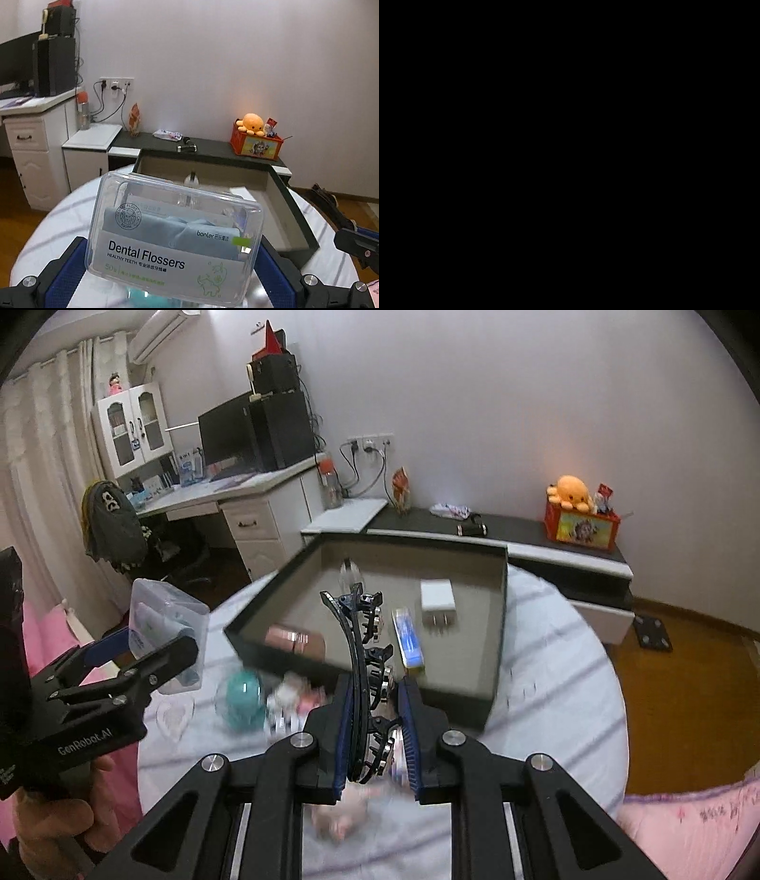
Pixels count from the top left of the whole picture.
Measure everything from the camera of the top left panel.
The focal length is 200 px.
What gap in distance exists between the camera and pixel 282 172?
1.250 meters

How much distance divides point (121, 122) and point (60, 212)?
48.19 inches

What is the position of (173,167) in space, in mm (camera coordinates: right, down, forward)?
(-33, 28, 417)

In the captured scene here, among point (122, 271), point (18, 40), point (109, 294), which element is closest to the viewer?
point (122, 271)

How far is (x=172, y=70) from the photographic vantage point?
1.293m

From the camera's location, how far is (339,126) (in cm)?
151.7

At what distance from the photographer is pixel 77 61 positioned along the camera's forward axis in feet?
3.864

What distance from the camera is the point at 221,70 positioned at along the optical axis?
1312 millimetres

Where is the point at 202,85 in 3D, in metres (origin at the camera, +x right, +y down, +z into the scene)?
(0.095, -0.472, 1.350)

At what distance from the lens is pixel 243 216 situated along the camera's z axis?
94 mm

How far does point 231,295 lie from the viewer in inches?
3.22

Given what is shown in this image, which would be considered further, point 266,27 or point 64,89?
point 266,27

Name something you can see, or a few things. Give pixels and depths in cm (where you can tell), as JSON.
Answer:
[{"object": "white desk", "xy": [17, 111], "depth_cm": 77.7}, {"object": "low dark cabinet", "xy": [206, 153]}, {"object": "orange plush toy", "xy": [252, 123], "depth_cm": 127.4}, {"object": "monitor", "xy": [12, 62], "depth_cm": 95.0}]

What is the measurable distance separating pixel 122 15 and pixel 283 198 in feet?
4.555

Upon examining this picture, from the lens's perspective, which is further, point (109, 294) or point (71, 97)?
point (71, 97)

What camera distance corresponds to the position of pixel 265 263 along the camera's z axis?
0.086m

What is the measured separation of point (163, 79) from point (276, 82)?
812 millimetres

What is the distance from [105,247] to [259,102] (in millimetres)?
1512
